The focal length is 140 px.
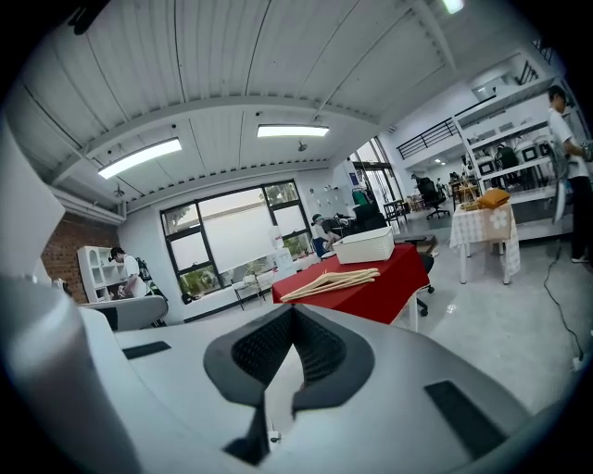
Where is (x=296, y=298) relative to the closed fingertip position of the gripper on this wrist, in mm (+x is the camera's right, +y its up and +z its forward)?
(20, -261, 543)

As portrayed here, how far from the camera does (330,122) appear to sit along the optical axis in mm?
2304

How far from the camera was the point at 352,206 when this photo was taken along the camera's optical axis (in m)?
3.962

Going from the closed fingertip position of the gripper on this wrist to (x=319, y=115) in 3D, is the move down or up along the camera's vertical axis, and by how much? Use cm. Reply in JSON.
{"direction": "up", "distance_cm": 217.1}

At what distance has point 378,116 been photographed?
2201mm

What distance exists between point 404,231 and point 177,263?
5627 millimetres

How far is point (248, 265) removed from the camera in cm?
333.5

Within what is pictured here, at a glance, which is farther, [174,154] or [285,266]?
[285,266]

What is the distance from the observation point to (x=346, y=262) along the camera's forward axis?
88.6cm

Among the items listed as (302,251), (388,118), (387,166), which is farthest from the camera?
(387,166)

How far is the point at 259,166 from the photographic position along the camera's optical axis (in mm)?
3264

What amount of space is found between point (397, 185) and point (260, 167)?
5.563m

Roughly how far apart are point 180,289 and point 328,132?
15.903 feet

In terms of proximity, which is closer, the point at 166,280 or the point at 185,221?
the point at 166,280

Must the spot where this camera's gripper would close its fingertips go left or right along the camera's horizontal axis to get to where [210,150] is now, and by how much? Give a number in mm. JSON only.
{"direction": "left", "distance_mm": 1477}

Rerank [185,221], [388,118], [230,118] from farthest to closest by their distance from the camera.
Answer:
[185,221] > [388,118] > [230,118]

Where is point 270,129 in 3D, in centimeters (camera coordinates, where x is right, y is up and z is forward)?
(-33.4, 145.7, 166.6)

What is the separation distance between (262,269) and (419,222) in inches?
179.10

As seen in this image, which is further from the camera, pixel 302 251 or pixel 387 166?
pixel 387 166

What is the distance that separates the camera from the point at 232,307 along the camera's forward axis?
2717 millimetres

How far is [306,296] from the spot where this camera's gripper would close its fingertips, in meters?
0.593

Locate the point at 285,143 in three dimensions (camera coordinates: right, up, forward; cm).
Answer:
(-17.8, 192.4, 265.6)

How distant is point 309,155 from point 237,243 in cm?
298.3

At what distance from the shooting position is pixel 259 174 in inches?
127.78

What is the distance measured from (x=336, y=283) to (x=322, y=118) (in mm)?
2855

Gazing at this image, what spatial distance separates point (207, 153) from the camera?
2087mm

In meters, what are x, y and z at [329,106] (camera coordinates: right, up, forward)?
(0.577, 2.109, 1.794)
